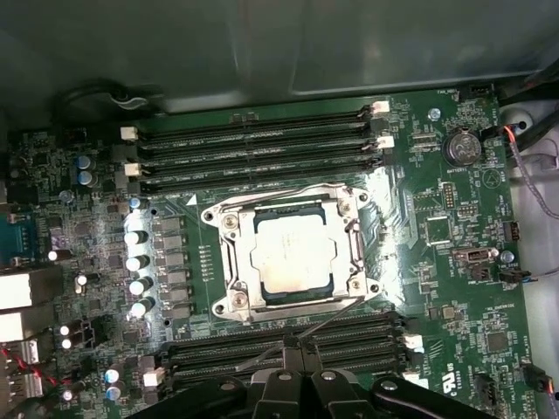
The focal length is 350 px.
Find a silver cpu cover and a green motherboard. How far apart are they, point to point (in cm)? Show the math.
Silver cpu cover: at (292, 246), depth ≈ 20.2 cm
Green motherboard: at (424, 163), depth ≈ 21.6 cm
Offset in the image plane ≈ 9.7 cm
Depth offset = 21.6 - 20.2 = 1.4 cm
Straight-line distance = √(offset in the image plane² + depth offset²) = √(9.7² + 1.4²) = 9.8 cm
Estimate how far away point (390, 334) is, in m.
0.21
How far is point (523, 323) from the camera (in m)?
0.22
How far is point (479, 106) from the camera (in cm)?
22.0
